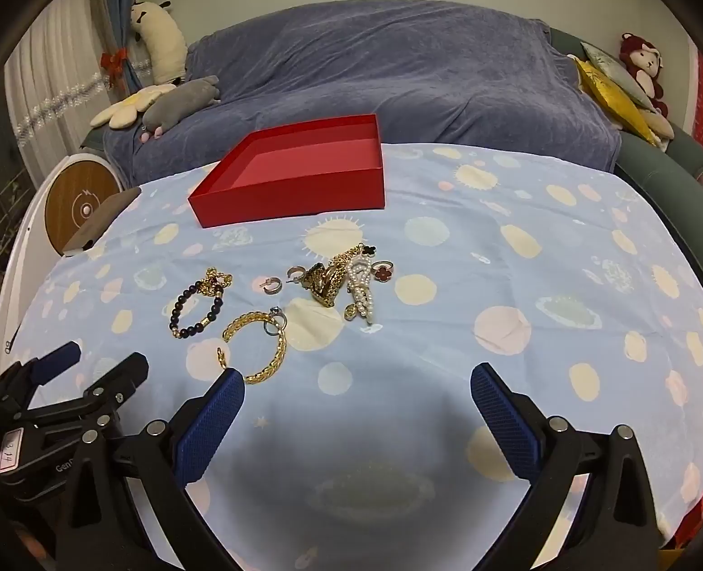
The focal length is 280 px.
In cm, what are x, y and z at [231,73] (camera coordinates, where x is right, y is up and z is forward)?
(-65.1, 114.4, 107.9)

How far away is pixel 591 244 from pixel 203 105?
59.80 inches

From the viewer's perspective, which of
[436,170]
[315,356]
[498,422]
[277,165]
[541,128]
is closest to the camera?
[498,422]

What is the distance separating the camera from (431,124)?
74.1cm

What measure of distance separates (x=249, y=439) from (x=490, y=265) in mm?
242

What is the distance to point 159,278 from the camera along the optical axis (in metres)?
0.273

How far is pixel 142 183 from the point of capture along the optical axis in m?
0.944

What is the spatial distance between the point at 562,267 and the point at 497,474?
0.682 feet

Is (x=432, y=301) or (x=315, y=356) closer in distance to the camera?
(x=315, y=356)

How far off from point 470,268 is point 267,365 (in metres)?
0.189

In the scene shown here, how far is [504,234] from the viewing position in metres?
0.256

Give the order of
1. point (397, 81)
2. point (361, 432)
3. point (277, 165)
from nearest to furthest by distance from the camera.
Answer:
1. point (361, 432)
2. point (277, 165)
3. point (397, 81)

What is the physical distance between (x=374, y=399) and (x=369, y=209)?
21.0cm

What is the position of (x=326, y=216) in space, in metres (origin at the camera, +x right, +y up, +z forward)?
(-0.028, 0.077, 0.305)

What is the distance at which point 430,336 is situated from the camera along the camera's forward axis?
19.6 cm

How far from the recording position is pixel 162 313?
238 millimetres

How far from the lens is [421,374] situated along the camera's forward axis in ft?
0.581

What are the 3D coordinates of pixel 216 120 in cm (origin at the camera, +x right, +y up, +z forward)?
(-51.2, 62.2, 83.0)

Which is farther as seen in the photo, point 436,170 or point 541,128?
point 541,128

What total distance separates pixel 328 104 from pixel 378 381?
2.891 feet

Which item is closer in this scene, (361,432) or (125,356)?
(361,432)

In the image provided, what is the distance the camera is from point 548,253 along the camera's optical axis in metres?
0.235

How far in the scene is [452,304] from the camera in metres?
0.212
